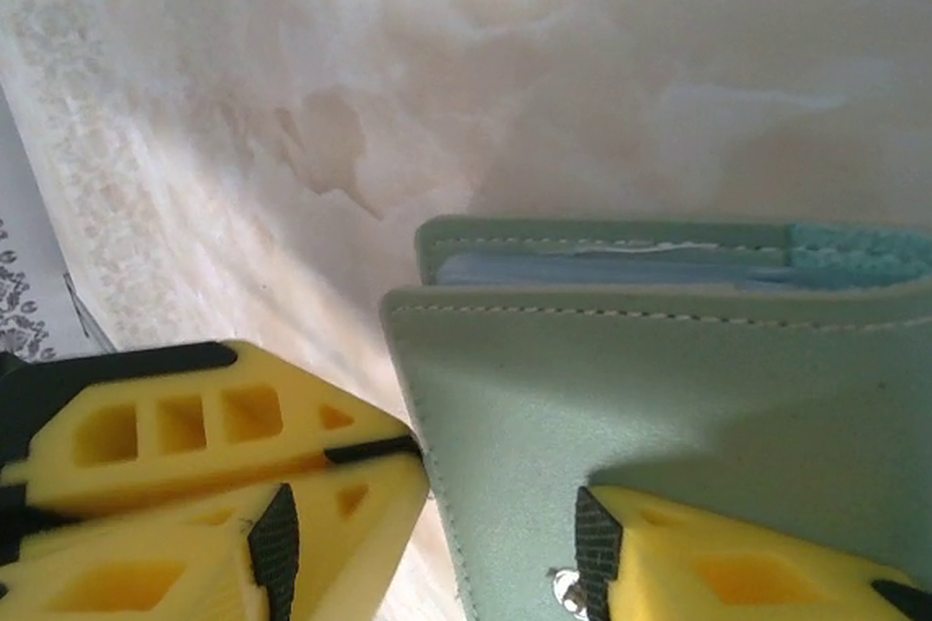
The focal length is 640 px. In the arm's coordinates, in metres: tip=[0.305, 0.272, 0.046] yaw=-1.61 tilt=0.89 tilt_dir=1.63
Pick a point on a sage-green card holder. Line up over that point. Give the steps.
Sage-green card holder: at (745, 371)
Going straight down, the gripper lands at: (496, 476)
Gap right in the picture ~ 0.028 m
Gap up in the picture ~ 0.034 m
Picture right, in the arm's axes = (cos(yaw), sin(yaw)) = (cos(-1.61), sin(-1.61)) = (-0.039, -0.999)
Picture up, in the arm's axes = (-sin(yaw), cos(yaw)) = (0.999, -0.039)
Move = gap right * picture right + gap up * picture up = 0.028 * (-0.039, -0.999) + 0.034 * (0.999, -0.039) = (0.033, -0.029) m
Goal = tip + move = (0.305, 0.272) + (0.033, -0.029) = (0.338, 0.243) m
Length of the move = sqrt(0.033**2 + (-0.029)**2) = 0.044 m
Lined up before the move (within 0.02 m)? 0.044 >= 0.02, so no
